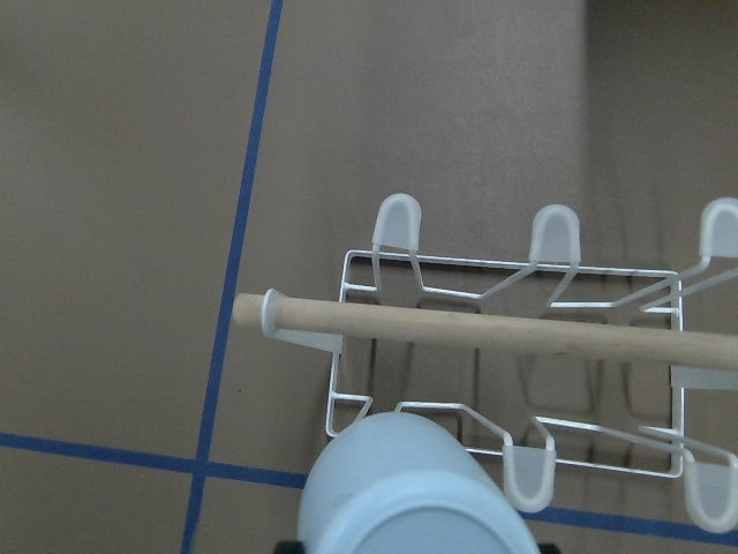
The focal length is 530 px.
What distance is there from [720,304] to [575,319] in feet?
0.313

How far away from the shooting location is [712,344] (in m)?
0.194

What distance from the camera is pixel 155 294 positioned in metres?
0.415

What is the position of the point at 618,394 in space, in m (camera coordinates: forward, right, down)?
(0.356, 0.166, 0.079)

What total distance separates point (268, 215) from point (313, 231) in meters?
0.039

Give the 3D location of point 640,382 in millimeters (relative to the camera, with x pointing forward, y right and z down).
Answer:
(356, 181, 72)

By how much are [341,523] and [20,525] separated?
0.382 metres

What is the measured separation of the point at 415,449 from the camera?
160 mm

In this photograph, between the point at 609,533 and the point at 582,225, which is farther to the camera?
the point at 582,225

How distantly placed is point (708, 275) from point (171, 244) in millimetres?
395

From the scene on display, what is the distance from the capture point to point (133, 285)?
419 millimetres

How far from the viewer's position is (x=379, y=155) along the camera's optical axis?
1.359 ft

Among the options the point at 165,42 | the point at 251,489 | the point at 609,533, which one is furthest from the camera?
the point at 165,42

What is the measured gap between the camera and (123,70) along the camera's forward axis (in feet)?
1.513

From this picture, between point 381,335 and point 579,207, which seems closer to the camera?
point 381,335

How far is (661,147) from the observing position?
0.387 meters

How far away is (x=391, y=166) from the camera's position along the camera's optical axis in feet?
1.349

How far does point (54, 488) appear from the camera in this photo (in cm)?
39.4

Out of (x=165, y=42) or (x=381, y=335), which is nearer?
(x=381, y=335)

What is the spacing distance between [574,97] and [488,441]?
0.261 metres

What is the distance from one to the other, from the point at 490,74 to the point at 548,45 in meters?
0.050

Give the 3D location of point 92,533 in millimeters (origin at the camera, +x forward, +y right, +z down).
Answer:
(384, -200, 187)

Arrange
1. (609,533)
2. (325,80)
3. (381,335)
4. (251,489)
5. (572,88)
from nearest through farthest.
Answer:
(381,335)
(609,533)
(251,489)
(572,88)
(325,80)
